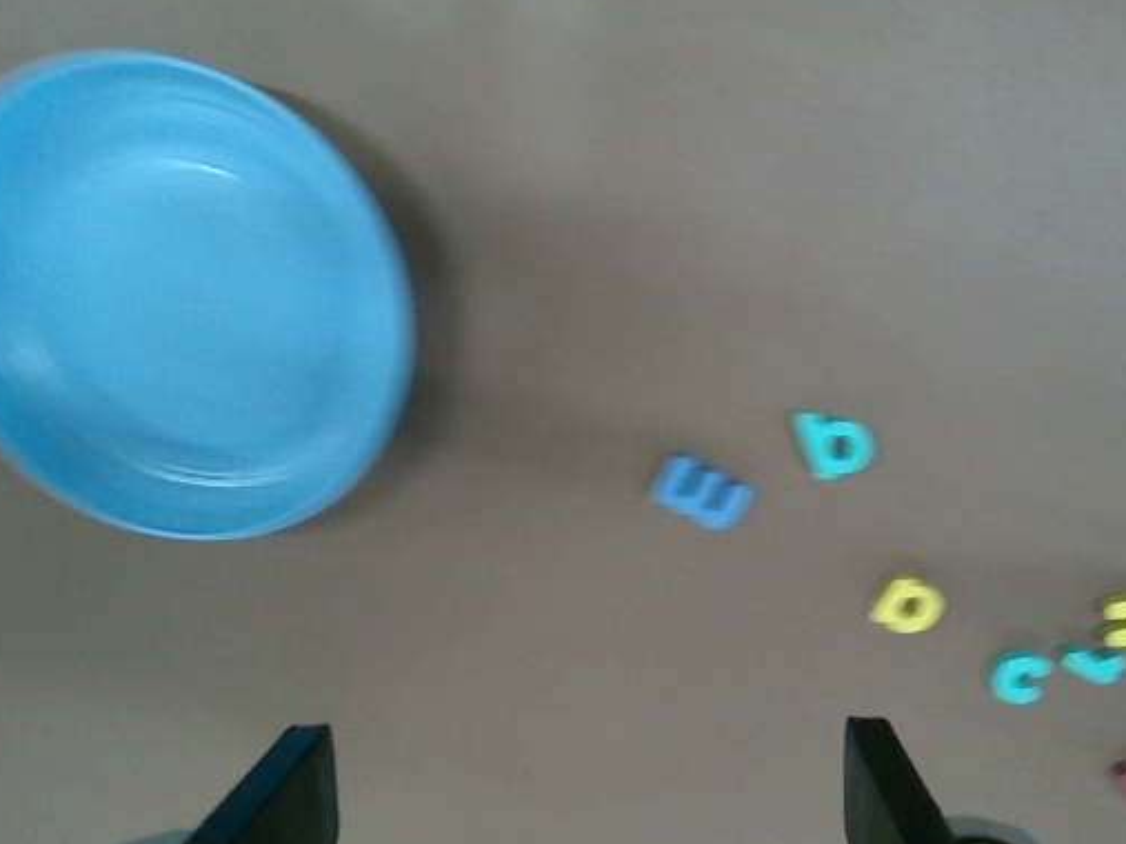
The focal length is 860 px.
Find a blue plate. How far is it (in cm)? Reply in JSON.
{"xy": [176, 323], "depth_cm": 36.7}
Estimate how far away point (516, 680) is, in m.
0.416
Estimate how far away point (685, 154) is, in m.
0.343
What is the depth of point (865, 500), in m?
0.382
